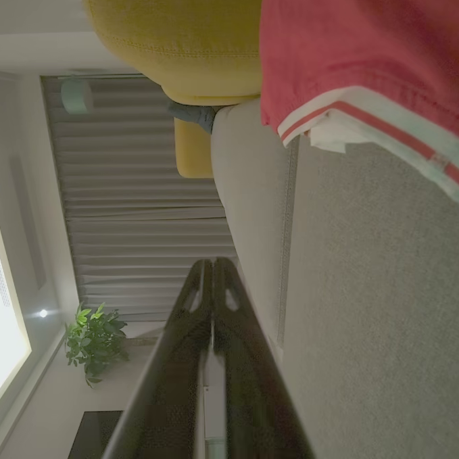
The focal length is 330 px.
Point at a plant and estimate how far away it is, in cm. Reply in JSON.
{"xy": [97, 336], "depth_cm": 345.7}
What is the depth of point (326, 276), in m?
0.289
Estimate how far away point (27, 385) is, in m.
3.379
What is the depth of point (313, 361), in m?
0.328
